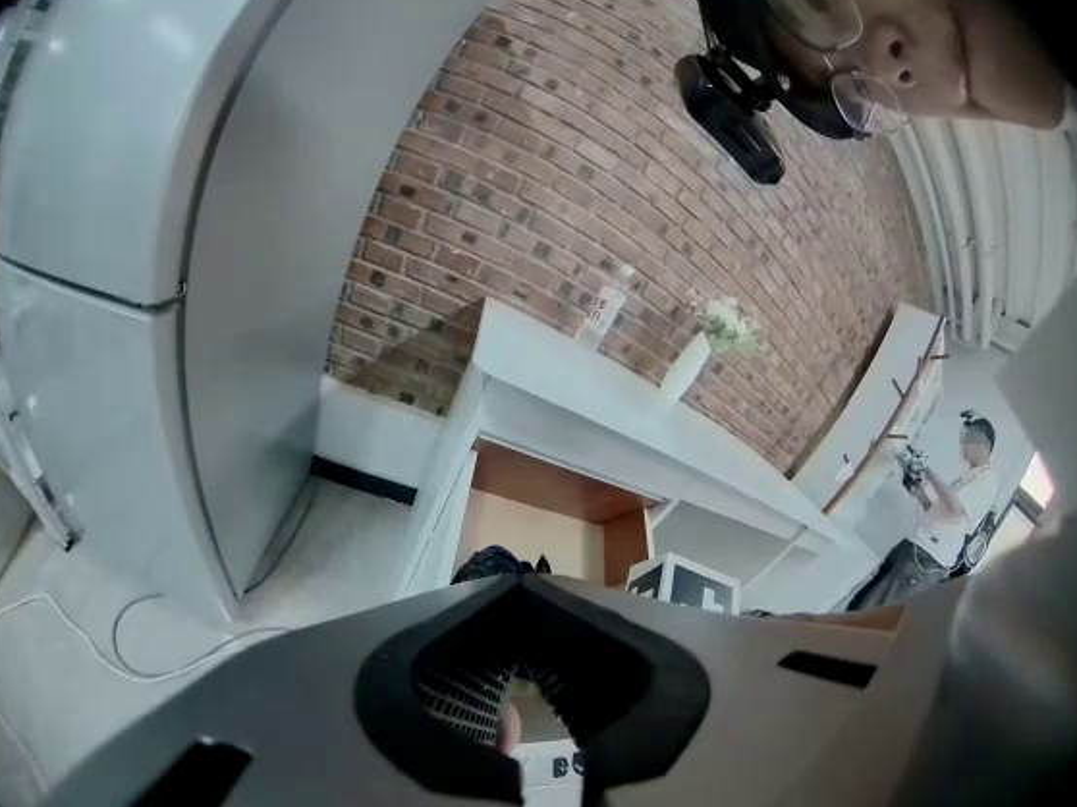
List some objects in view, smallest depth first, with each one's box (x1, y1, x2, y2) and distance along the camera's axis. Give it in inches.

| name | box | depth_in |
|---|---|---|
| white cabinet | [400, 301, 874, 597] | 11.5 |
| white flower bouquet | [701, 297, 760, 353] | 24.6 |
| white vase | [660, 332, 712, 402] | 27.7 |

